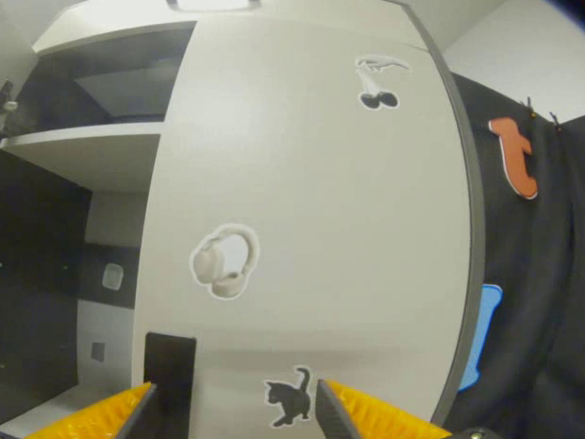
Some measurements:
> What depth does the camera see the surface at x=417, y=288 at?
Around 20.7 cm.
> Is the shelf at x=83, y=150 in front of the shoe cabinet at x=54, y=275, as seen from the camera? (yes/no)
Yes.
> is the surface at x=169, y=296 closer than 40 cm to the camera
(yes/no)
Yes.
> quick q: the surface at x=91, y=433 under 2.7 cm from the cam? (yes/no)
No.
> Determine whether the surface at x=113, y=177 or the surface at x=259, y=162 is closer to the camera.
The surface at x=259, y=162.
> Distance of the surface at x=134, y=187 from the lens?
Around 47.3 cm.
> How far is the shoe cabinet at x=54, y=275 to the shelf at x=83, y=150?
Around 23.9 cm.
